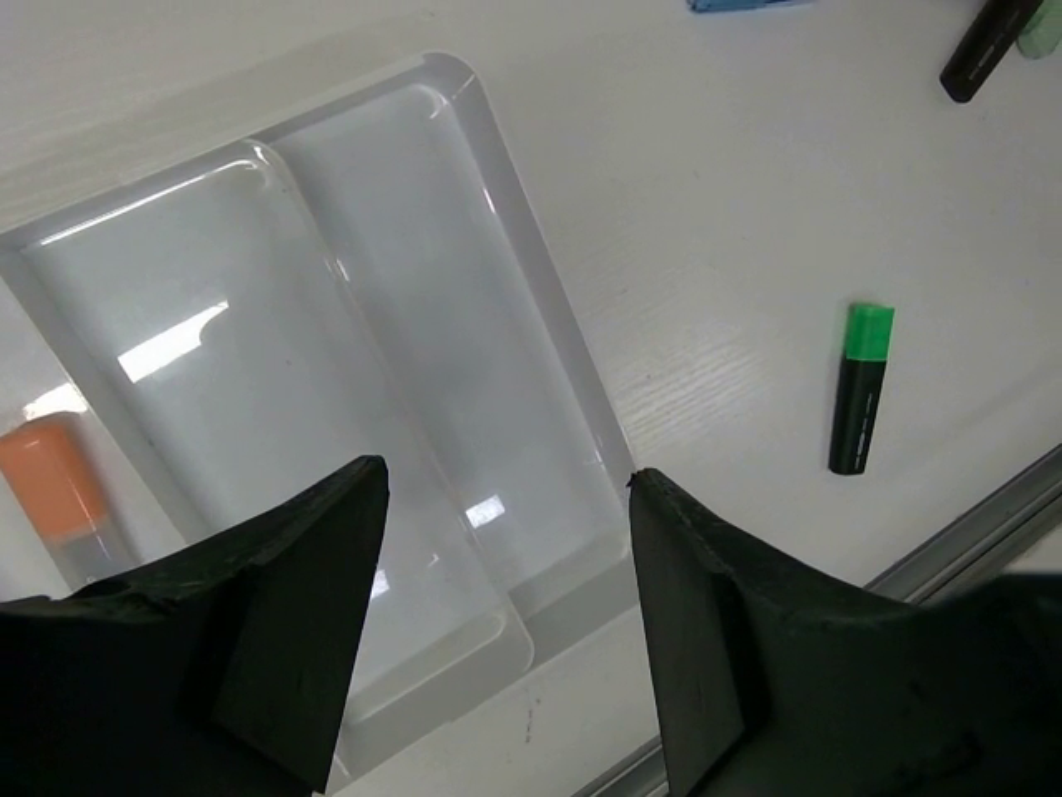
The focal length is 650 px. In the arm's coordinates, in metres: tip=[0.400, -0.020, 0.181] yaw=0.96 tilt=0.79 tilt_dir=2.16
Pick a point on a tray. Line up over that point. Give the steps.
Tray: pixel (548, 334)
Where the gripper would land: (398, 388)
Offset right in the picture ≈ 0.074 m
Offset up in the picture ≈ 0.023 m
Picture right, in the arm's axes = (cos(yaw), sin(yaw)) = (cos(0.96), sin(0.96)) = (0.574, 0.819)
Picture up, in the arm's axes = (-sin(yaw), cos(yaw)) = (-0.819, 0.574)
Move = offset right × picture right + offset up × picture up = 0.074 × (0.574, 0.819) + 0.023 × (-0.819, 0.574) = (0.024, 0.074) m
New position = tip + move = (0.400, -0.020) + (0.024, 0.074) = (0.424, 0.054) m
Distance to move = √(0.024² + 0.074²) = 0.078 m
Lined up to begin with (within 0.02 m)? 0.078 ≥ 0.02, so no
